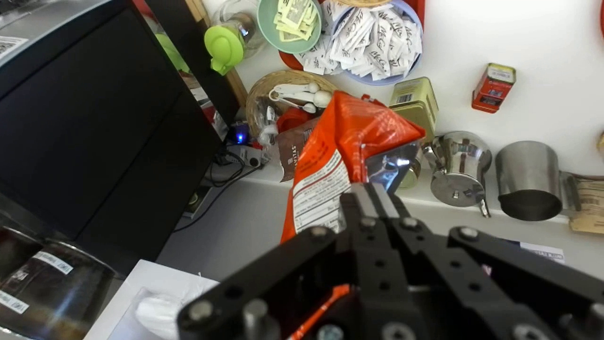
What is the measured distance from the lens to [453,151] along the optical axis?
664 millimetres

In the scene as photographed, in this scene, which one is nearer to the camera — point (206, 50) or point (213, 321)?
point (213, 321)

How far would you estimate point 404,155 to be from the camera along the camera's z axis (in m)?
0.20

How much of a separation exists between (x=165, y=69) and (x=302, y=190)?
1.617ft

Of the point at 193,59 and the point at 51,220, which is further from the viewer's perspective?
the point at 193,59

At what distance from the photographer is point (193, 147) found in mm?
670

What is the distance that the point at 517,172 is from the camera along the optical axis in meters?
0.63

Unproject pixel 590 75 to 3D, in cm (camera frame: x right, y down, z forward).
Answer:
(46.4, -15.4, 55.9)

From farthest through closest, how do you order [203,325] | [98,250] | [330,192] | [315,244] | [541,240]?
[541,240] > [98,250] > [330,192] > [315,244] > [203,325]

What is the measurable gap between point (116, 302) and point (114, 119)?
10.75 inches

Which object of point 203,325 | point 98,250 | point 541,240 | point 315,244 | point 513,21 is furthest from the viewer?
point 541,240

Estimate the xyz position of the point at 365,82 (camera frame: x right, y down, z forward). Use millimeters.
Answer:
(114, -158, 622)

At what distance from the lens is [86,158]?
0.47 m

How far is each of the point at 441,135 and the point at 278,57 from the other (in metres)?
0.38

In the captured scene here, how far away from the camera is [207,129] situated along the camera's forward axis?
70.6 cm

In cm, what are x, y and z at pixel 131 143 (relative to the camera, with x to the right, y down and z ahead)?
(-26.6, -4.3, 54.0)

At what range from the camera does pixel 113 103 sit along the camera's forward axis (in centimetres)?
50.5

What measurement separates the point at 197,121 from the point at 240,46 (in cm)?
17.2

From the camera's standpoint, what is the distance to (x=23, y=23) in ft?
1.51

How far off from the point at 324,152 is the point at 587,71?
0.59 metres

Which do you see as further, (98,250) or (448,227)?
(448,227)

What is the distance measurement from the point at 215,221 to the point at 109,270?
1.042 feet

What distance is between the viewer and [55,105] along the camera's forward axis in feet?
1.42
